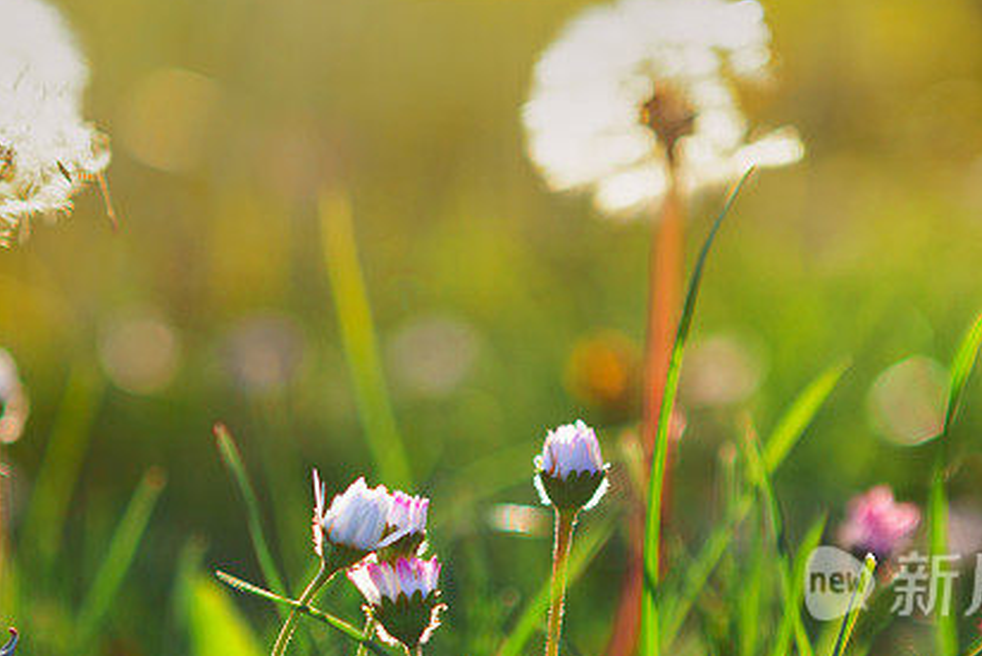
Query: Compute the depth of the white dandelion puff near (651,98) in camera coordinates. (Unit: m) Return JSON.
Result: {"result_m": 0.35}
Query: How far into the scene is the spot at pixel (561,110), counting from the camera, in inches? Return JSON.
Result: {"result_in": 15}
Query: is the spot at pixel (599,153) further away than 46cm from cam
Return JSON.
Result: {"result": false}
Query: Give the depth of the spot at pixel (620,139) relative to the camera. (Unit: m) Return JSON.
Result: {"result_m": 0.36}
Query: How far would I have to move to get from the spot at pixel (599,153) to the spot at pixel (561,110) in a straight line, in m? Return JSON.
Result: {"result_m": 0.01}
